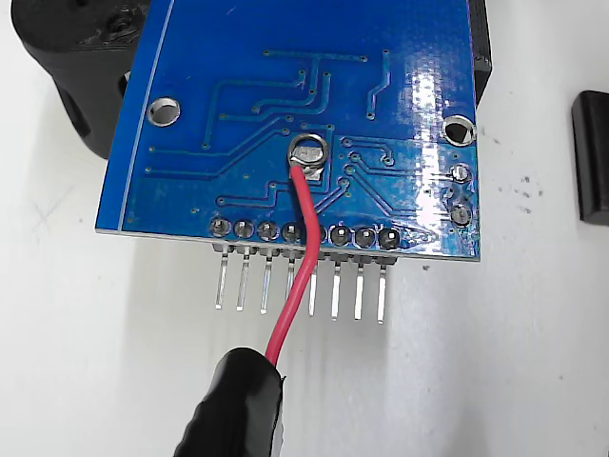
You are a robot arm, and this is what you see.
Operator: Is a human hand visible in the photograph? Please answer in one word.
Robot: No
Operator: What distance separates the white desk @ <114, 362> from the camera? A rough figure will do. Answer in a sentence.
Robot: As far as I can tell, the white desk @ <114, 362> is 0.21 m from the camera.
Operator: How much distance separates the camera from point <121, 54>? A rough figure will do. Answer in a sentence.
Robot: The distance from the camera to point <121, 54> is 0.17 m.
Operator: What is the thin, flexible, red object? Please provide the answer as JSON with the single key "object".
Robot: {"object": "wire"}
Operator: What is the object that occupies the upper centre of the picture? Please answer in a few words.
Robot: A blue circuit board
